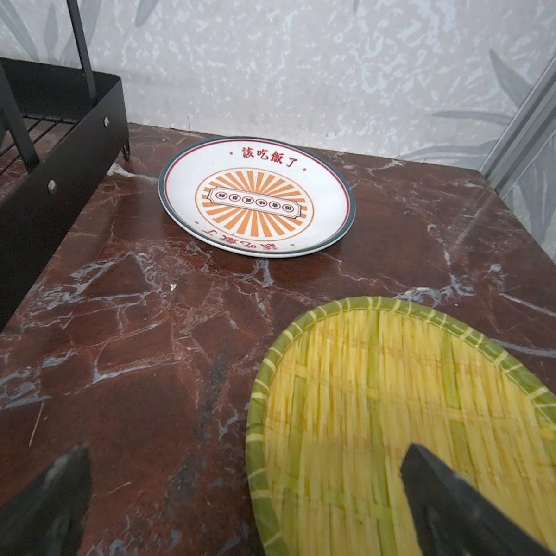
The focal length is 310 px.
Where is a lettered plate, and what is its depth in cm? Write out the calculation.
Pixel: (256, 198)
Endpoints: (159, 179), (354, 215)
Size in the image = √((354 − 159)² + (215 − 179)²) = 198 px
Physical size ≈ 17.9 cm
Distance from the camera = focal length × physical size ÷ size in the image = 310 × 17.9 ÷ 198 = 28.0 cm
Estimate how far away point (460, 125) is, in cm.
40.3
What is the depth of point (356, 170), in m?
0.370
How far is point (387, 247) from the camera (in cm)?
28.6
